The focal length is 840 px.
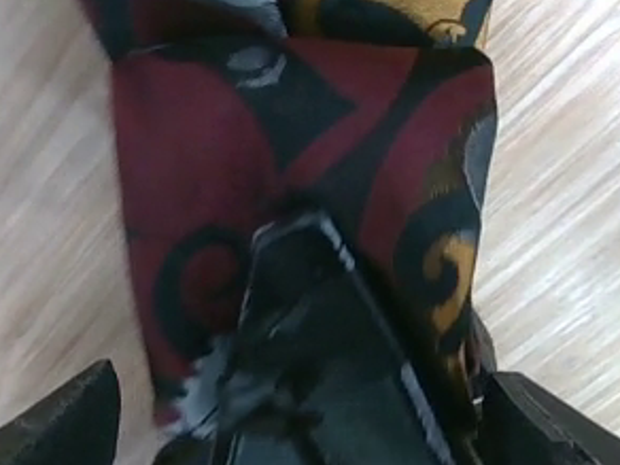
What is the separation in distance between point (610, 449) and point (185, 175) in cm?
7.1

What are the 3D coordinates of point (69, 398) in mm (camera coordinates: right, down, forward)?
(-36, 25, 124)

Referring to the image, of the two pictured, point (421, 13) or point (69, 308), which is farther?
point (69, 308)

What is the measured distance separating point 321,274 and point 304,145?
19 millimetres

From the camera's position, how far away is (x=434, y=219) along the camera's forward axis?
0.124 m

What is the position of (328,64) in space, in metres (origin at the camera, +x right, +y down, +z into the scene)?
(0.003, -0.025, 0.125)

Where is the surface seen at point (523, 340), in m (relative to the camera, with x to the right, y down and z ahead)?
(0.060, 0.030, 0.233)

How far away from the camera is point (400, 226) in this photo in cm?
12.4

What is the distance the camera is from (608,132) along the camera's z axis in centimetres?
18.6

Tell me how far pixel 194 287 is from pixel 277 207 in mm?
20

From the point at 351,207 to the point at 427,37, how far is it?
0.033m

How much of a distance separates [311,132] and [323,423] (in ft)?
0.157

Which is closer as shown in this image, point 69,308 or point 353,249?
point 353,249

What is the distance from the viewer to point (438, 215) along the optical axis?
12.4cm

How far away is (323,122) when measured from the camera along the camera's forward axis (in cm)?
12.2

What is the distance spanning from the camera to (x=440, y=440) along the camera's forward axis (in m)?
0.134

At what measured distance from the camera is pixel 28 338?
8.23 inches

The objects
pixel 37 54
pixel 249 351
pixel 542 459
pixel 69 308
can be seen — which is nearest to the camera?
pixel 542 459

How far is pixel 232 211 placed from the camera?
0.420ft

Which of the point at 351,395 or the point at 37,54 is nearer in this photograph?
the point at 351,395

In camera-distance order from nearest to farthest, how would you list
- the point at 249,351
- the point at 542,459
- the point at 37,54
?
the point at 542,459, the point at 249,351, the point at 37,54

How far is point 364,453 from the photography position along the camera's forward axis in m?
0.137
